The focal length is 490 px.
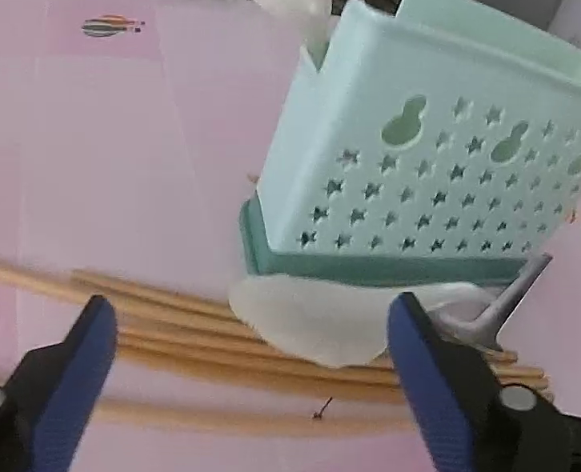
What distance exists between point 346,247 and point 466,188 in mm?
64

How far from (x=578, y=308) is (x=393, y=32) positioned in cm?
26.6

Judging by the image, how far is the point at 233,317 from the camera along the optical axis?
21.7cm

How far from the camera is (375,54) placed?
154 millimetres

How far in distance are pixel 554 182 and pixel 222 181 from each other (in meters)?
0.185

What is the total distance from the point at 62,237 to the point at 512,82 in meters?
0.210

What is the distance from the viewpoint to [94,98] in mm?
290

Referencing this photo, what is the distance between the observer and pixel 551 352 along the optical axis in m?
0.272

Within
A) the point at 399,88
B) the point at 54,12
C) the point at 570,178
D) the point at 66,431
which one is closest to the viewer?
the point at 66,431

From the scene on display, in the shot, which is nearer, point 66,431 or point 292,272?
point 66,431

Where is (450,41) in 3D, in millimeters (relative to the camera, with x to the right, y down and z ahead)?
(56, -65, 153)

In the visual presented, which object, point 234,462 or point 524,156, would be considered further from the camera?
point 524,156

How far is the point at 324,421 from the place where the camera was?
201 millimetres

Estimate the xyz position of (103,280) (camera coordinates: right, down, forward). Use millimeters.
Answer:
(-83, 21, 208)

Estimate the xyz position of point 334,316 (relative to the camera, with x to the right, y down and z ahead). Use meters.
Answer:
(0.022, 0.040, 0.239)

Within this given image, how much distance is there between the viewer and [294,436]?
0.630 ft

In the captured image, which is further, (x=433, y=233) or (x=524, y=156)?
(x=433, y=233)

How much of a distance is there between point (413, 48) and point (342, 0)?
2.000 meters

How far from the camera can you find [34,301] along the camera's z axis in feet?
0.621

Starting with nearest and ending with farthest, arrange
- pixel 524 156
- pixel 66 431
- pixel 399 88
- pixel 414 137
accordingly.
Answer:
pixel 66 431
pixel 399 88
pixel 414 137
pixel 524 156

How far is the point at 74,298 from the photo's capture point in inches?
7.79

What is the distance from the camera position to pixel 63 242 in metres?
0.215

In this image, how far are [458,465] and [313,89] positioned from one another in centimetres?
14.8
